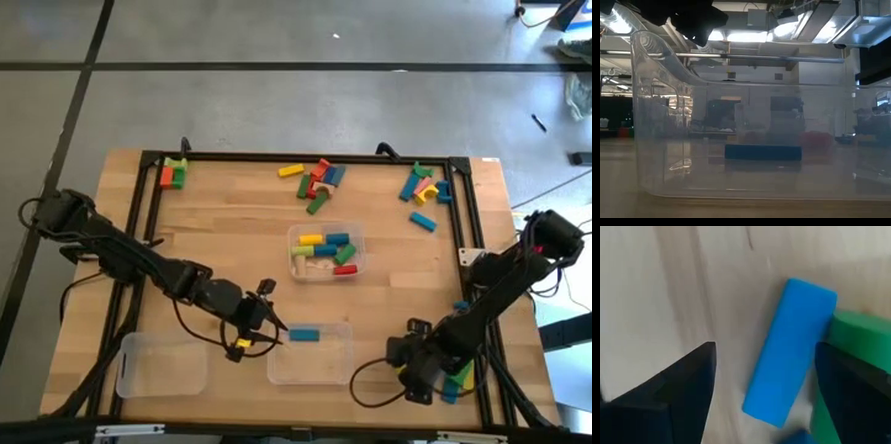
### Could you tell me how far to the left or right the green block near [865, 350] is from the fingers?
right 4 centimetres

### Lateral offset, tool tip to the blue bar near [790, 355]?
right 1 centimetre

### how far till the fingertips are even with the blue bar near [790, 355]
1 centimetre

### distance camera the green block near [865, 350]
10 centimetres

